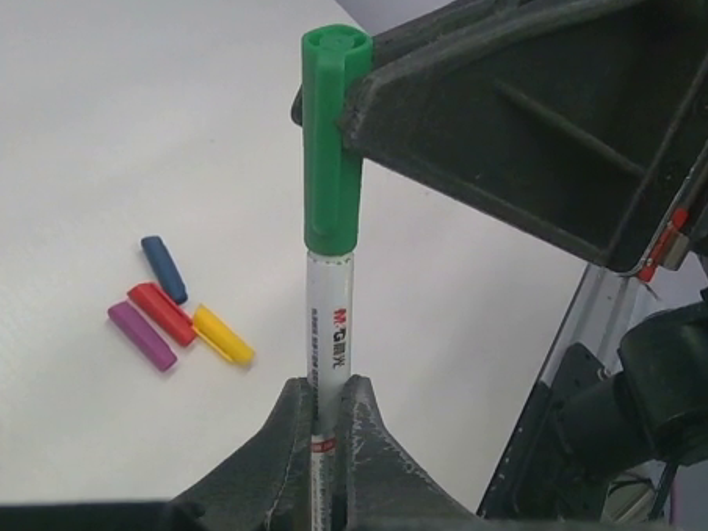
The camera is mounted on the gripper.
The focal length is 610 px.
For point column 406, row 287 and point column 13, row 148, whose distance to the camera is larger? Reply in plain English. Answer: point column 406, row 287
For point column 85, row 60 and point column 617, row 82, whose distance to the camera is larger? Reply in plain English. Answer: point column 85, row 60
For point column 152, row 456 and point column 544, row 50, whose distance to the camera is larger? Reply in plain English. Answer: point column 152, row 456
How far does point column 697, row 148 lie from the point of view of this shot? Report lengths in cm. Reply in plain English. Answer: Point column 697, row 148 sits about 14.2 cm away.
Please determine how far apart point column 617, row 82 and point column 152, row 456 are. Report lengths in cm. Reply in plain English. Answer: Roughly 25.2 cm.
